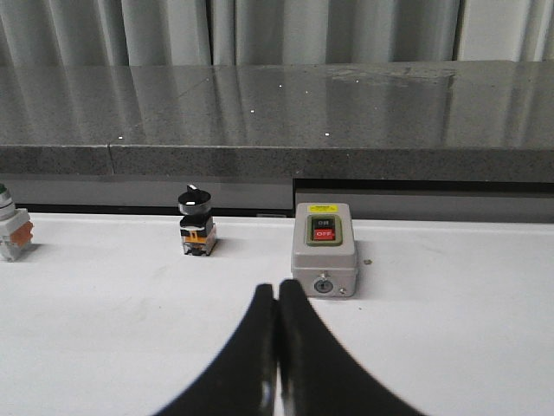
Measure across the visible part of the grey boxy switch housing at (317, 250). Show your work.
True size ~ 5.5 cm
Edges: (293, 250), (355, 250)
Apparent size = 355 - 293 = 62 px
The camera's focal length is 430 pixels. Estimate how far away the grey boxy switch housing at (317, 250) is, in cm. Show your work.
Distance from the camera = focal length * true size / apparent size = 430 * 5.5 / 62 = 38.1 cm
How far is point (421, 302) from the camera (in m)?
0.39
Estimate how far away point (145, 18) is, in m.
1.05
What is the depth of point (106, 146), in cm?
51.4
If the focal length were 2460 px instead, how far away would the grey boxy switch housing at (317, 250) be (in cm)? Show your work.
Distance from the camera = focal length * true size / apparent size = 2460 * 5.5 / 62 = 218.2 cm
